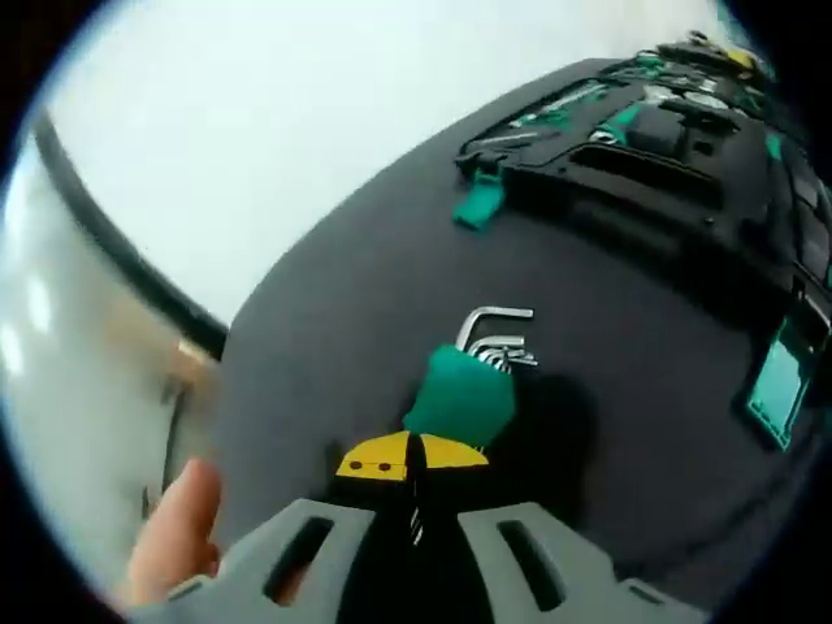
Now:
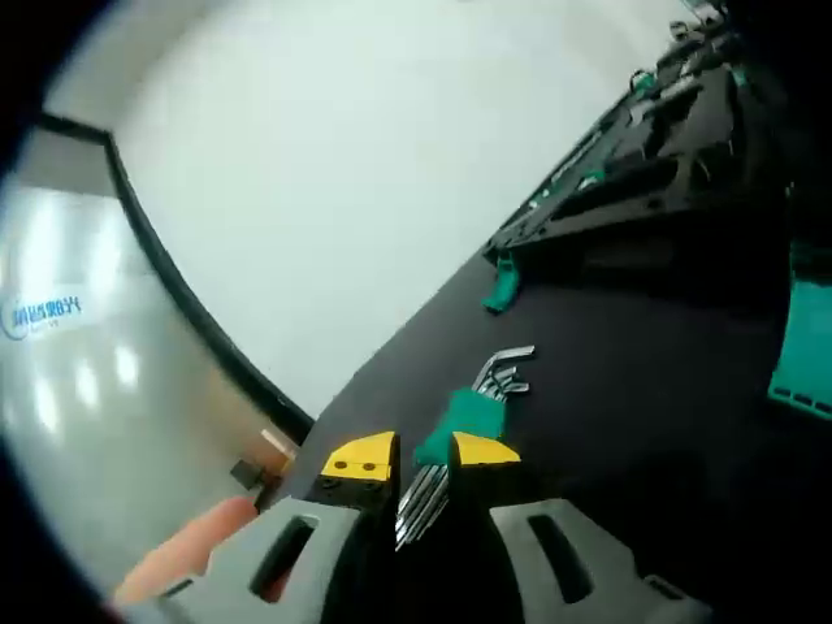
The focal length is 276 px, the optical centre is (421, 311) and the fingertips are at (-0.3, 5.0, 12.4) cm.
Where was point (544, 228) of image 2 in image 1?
[563, 166]
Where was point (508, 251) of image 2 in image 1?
[499, 168]
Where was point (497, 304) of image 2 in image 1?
[475, 220]
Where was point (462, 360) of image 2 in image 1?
[433, 283]
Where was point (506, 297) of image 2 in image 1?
[486, 214]
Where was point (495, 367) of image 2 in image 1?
[481, 318]
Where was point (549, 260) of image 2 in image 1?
[543, 191]
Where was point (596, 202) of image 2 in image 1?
[619, 167]
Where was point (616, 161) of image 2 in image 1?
[641, 137]
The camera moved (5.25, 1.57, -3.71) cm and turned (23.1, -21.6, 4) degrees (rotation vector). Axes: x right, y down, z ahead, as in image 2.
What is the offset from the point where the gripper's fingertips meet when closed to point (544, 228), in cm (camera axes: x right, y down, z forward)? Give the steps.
In image 1: (563, 166)
Lens distortion: large, but it mostly cancels out here
Without the rotation = (563, 166) rotated by (-23.1, 21.6, -4) degrees = (688, 253)
Disparity in x = 688 - 544 = 144 px
Pixels from centre = 688 - 421 = 267 px
Depth = (focal length · move right - pixels from centre · move ahead) / disparity = (276 · 5.25 - 267 · (-3.71)) / 144 = (1449 - (-990.57)) / 144 = 2439.57 / 144 = 16.9 cm
Right of the camera ≈ 8.4 cm
Down from the camera ≈ -5.7 cm
From the fingertips = (right, down, depth) - fingertips = (8.4, -5.7, 16.9) - (-0.3, 5.0, 12.4) = (8.7, -10.7, 4.5) cm
Between the fingers? no
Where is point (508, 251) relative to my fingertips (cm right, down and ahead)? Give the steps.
In image 1: (499, 168)
Lens distortion: large, but it mostly cancels out here
Without the rotation = (499, 168) rotated by (-23.1, 21.6, -4) degrees = (605, 269)
Disparity in x = 605 - 508 = 97 px
Pixels from centre = 605 - 421 = 184 px
Depth = (focal length · move right - pixels from centre · move ahead) / disparity = (276 · 5.25 - 184 · (-3.71)) / 97 = (1449 - (-682.64)) / 97 = 2131.64 / 97 = 22.0 cm
Right of the camera ≈ 7.3 cm
Down from the camera ≈ -5.1 cm
From the fingertips = (right, down, depth) - fingertips = (7.3, -5.1, 22.0) - (-0.3, 5.0, 12.4) = (7.6, -10.1, 9.6) cm
Between the fingers? no
